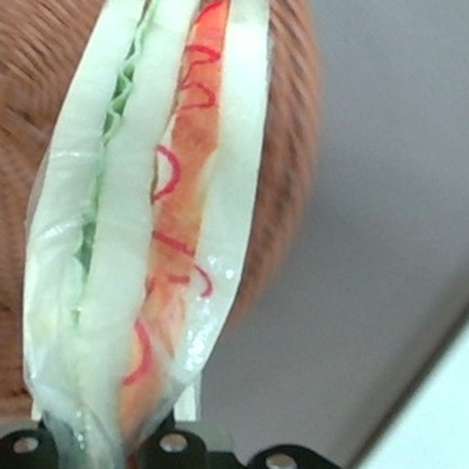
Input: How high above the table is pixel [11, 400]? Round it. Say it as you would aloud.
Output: Five centimetres
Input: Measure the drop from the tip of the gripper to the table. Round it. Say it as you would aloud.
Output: Seventeen centimetres
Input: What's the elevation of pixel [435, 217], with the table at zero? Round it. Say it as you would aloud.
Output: Zero centimetres
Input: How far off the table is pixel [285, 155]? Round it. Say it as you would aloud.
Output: Six centimetres
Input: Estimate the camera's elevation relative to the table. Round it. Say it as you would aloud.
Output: Thirty-one centimetres
